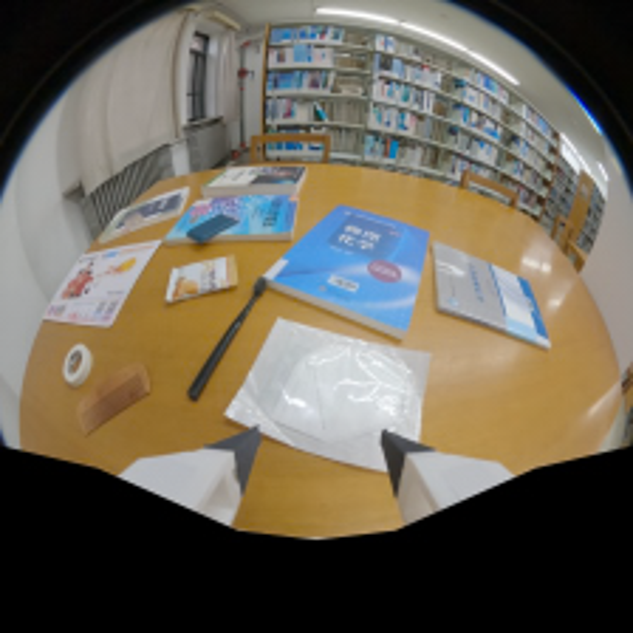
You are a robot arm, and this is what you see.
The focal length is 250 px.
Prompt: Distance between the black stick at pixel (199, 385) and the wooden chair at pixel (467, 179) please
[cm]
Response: 116.1

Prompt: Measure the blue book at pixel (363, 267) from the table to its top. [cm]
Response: 1.5

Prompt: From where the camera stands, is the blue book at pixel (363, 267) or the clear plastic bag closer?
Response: clear plastic bag

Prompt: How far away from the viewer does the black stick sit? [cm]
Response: 22.7

